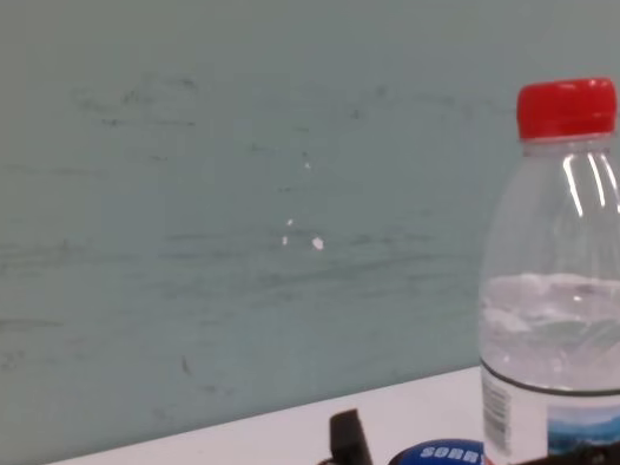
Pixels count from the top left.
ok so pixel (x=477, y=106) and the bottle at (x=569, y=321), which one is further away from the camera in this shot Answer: Pixel (x=477, y=106) lies farther out.
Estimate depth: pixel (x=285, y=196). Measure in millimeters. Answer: Roughly 510 millimeters.
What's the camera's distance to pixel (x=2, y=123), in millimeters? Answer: I'd say 434 millimeters.
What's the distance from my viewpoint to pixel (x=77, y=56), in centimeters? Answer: 44.5 centimeters or so.
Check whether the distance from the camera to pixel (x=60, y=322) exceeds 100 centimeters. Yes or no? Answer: no
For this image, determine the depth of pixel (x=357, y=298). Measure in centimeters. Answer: Close to 54.6 centimeters.
